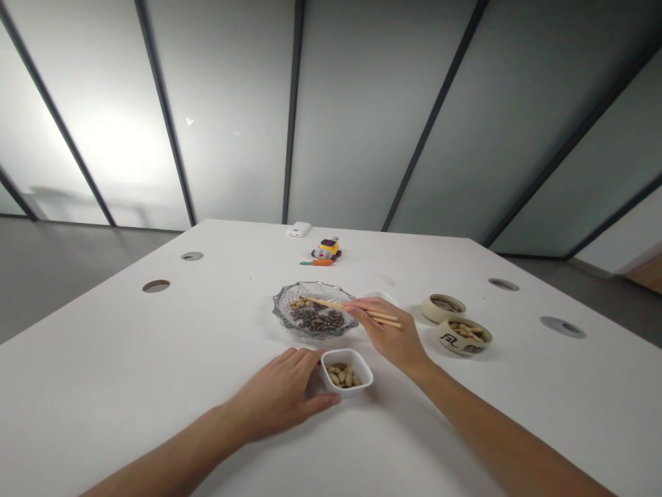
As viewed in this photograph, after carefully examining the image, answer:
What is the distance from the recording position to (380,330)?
1.085 feet

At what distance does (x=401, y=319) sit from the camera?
326 mm

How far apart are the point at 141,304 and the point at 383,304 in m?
0.501

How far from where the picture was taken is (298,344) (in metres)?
0.394

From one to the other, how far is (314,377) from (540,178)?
8.913ft

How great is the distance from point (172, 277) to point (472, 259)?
3.322 feet

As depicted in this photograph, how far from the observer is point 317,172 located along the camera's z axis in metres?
1.889

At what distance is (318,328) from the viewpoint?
0.429 metres

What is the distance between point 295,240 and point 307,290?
36.1 cm

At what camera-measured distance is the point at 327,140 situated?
1714 millimetres

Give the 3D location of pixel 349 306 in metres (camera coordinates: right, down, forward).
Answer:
(0.025, 0.122, 0.352)

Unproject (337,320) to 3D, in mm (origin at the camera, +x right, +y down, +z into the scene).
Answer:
(10, 198, 455)

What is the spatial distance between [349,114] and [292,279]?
1745 mm

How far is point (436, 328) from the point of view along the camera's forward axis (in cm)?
48.5

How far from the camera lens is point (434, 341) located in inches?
18.44

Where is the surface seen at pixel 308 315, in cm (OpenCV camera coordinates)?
(-5.0, 19.0, 45.6)

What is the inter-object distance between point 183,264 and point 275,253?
29.2cm

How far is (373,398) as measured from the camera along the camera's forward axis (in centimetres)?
33.0
